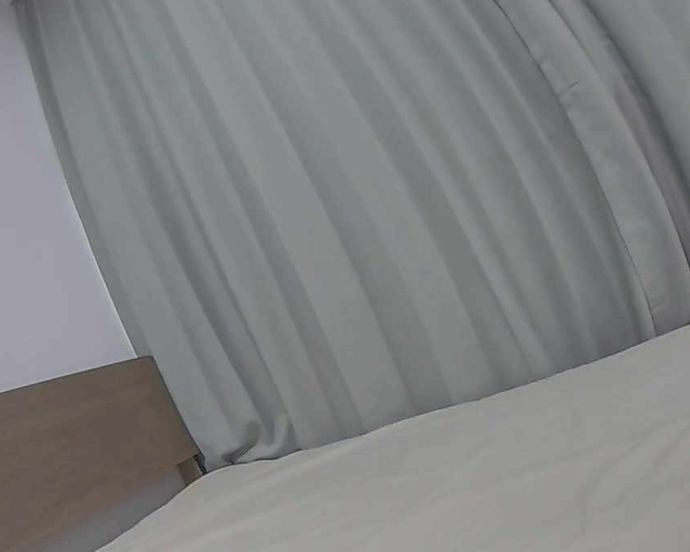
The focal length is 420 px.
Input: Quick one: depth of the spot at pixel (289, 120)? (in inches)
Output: Approximately 45.9 in.
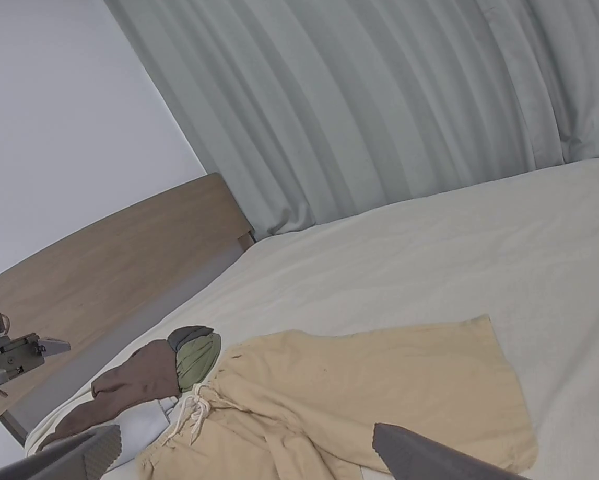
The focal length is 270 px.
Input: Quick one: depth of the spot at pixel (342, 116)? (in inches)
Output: Approximately 44.4 in.
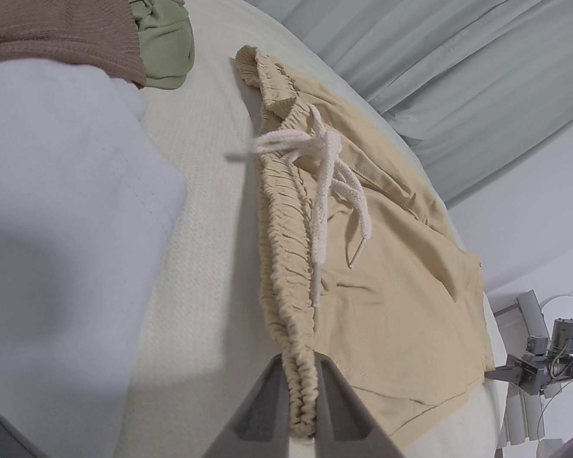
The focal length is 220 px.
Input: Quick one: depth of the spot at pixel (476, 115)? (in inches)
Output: Approximately 42.7 in.
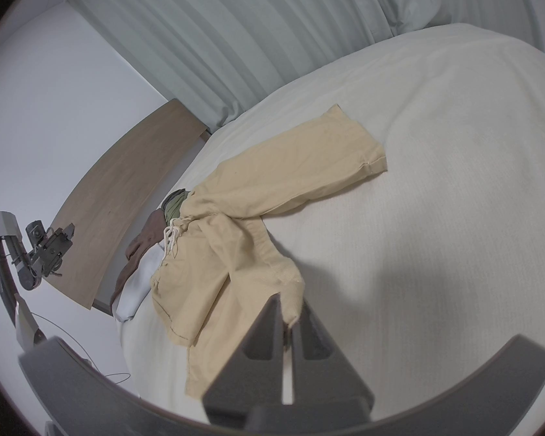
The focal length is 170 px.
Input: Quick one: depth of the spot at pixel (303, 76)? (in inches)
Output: Approximately 32.4 in.
